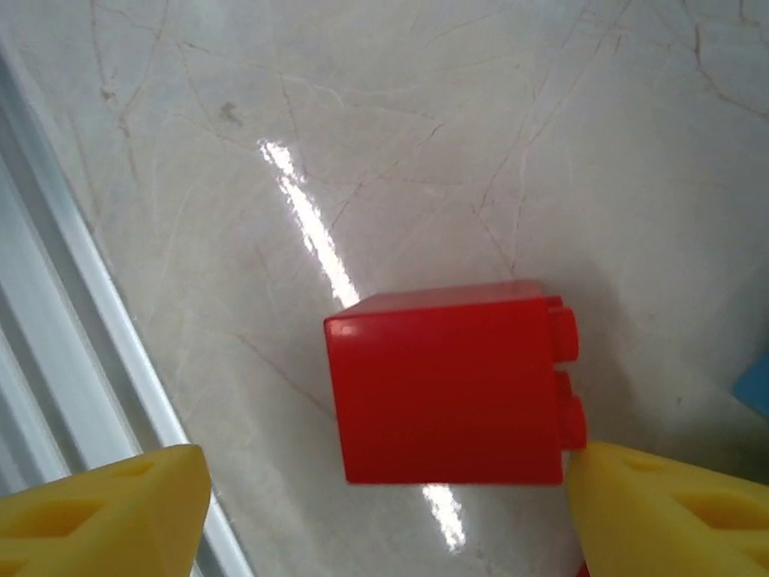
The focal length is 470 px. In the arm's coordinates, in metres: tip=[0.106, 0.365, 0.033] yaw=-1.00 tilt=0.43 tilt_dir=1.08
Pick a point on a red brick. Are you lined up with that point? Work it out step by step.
Red brick: pixel (451, 385)
Spot straight below the gripper: (386, 468)
Offset right in the image ≈ 0.014 m
Offset up in the image ≈ 0.020 m
Image right, in the arm's axes = (cos(yaw), sin(yaw)) = (cos(-1.00), sin(-1.00)) = (0.540, -0.841)
Image up, in the arm's axes = (-sin(yaw), cos(yaw)) = (0.841, 0.540)
Move = offset right × image right + offset up × image up = 0.014 × (0.540, -0.841) + 0.020 × (0.841, 0.540) = (0.024, -0.001) m
Target = tip + move = (0.106, 0.365) + (0.024, -0.001) = (0.130, 0.364) m
Distance to move = √(0.024² + (-0.001)²) = 0.024 m
Lined up (within 0.02 m)? 0.024 ≥ 0.02, so no
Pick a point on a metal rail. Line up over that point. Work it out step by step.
Metal rail: pixel (36, 301)
Spot straight below the gripper: (386, 468)
Offset right in the image ≈ -0.113 m
Offset up in the image ≈ 0.028 m
Image right, in the arm's axes = (cos(yaw), sin(yaw)) = (cos(-1.00), sin(-1.00)) = (0.540, -0.841)
Image up, in the arm's axes = (-sin(yaw), cos(yaw)) = (0.841, 0.540)
Move = offset right × image right + offset up × image up = -0.113 × (0.540, -0.841) + 0.028 × (0.841, 0.540) = (-0.037, 0.110) m
Target = tip + move = (0.106, 0.365) + (-0.037, 0.110) = (0.069, 0.475) m
Distance to move = √((-0.037)² + 0.110²) = 0.116 m
Lined up to begin with (within 0.02 m)? 0.116 ≥ 0.02, so no
